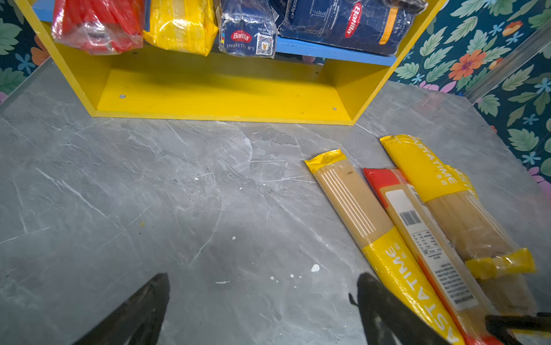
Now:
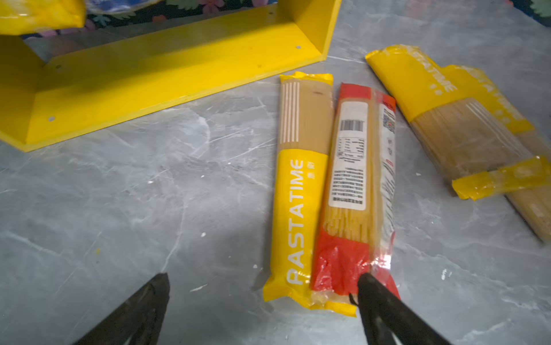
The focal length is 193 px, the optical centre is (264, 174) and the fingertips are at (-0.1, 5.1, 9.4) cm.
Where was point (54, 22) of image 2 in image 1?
[193, 49]
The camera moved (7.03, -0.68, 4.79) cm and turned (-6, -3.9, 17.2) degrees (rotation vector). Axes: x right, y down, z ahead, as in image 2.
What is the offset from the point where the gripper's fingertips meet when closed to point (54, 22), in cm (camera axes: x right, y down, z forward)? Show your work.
Same point in image 1: (193, 49)
Lens distortion: small
Without the rotation = (193, 49) rotated by (6, 3.9, -17.2) degrees = (165, 49)
Parallax in x = 165 − 54 = 111 px
Pixels from centre = 165 − 264 = -99 px
Depth = (focal length × move right − pixels from centre × move ahead) / parallax = (193 × 7.03 − (-99) × 4.79) / 111 = (1356.79 − (-474.21)) / 111 = 1831 / 111 = 16.5 cm
Right of the camera ≈ -18.0 cm
Down from the camera ≈ -12.3 cm
From the fingertips = (right, down, depth) − fingertips = (-18.0, -12.3, 16.5) − (-0.1, 5.1, 9.4) = (-17.9, -17.4, 7.1) cm
Between the fingers? no
